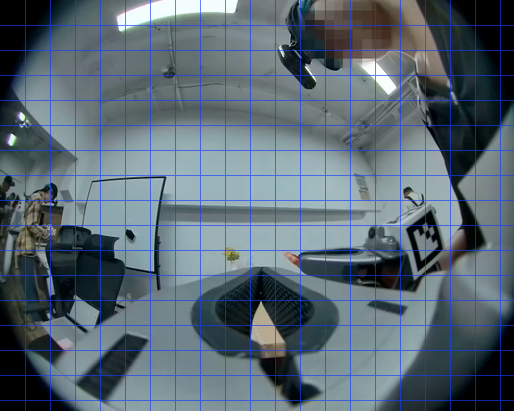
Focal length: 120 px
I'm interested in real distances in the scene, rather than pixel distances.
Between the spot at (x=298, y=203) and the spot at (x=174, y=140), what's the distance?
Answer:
1.79m
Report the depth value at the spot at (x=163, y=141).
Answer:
1.24m
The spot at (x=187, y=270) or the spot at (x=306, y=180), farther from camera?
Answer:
The spot at (x=306, y=180)
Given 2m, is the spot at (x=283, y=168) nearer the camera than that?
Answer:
Yes
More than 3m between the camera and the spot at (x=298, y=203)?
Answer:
No
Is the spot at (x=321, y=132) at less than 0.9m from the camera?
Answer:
No
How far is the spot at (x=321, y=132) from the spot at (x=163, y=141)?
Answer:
2.68m
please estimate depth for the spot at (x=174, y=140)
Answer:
1.28m
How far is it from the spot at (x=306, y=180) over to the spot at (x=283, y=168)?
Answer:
0.37m
